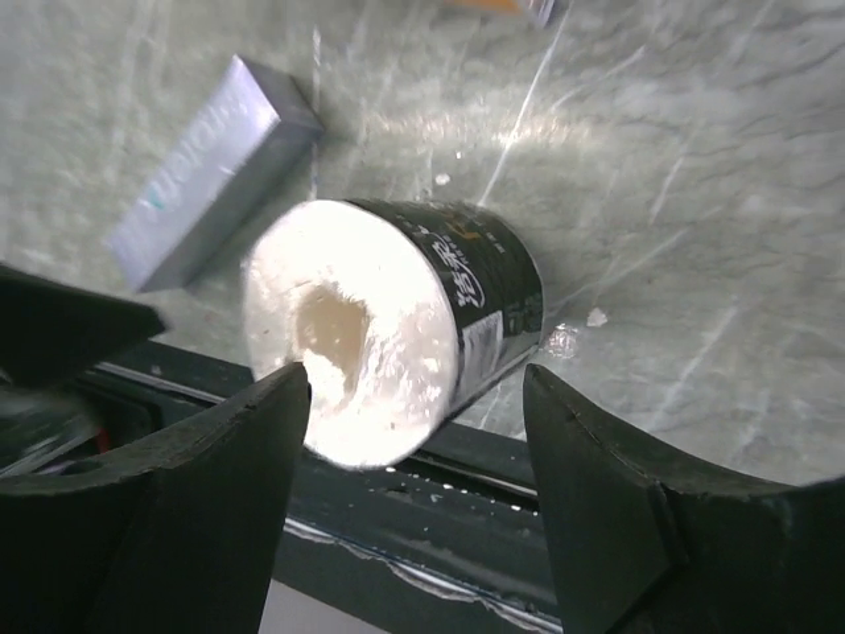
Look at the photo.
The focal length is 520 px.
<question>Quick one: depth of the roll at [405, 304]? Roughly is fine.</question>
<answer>Approx. 17 centimetres</answer>
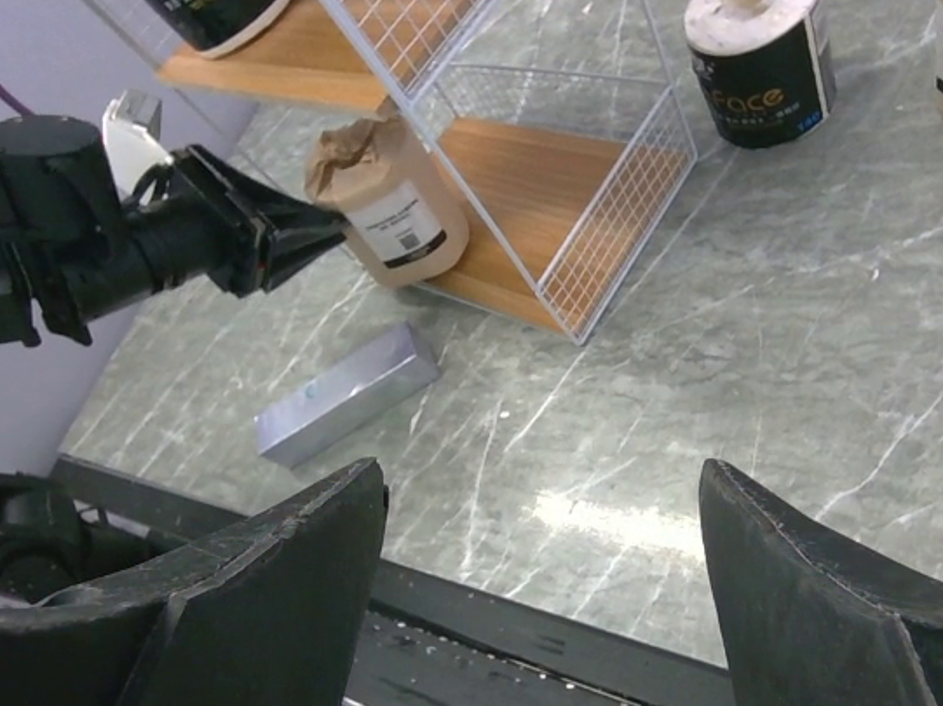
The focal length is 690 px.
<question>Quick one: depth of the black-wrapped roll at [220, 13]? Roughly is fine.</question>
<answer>Approx. 44 centimetres</answer>
